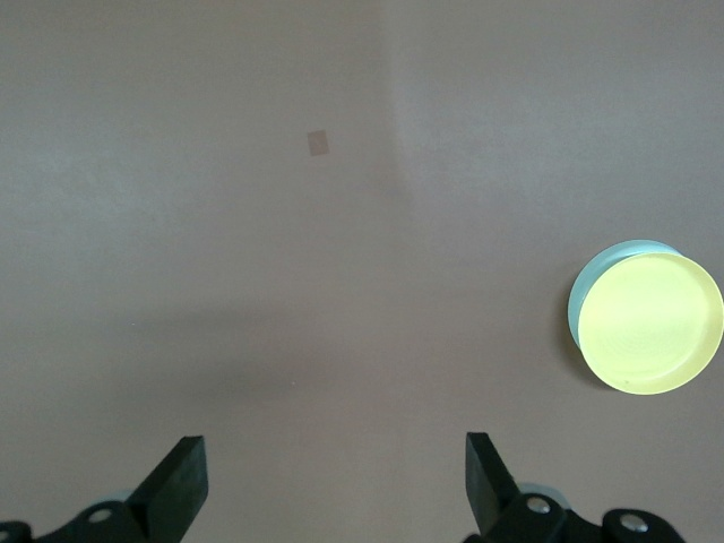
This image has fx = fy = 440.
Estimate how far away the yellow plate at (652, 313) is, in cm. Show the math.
Actual span ≈ 18.1 cm
Edge pixels: (651, 253), (651, 393)
Apparent span = 393 - 253 = 140 px
Depth = focal length · actual span / apparent span = 440 · 18.1 / 140 = 56.9 cm
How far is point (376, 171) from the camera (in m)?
0.560
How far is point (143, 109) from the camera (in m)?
0.550
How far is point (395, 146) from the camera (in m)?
0.556
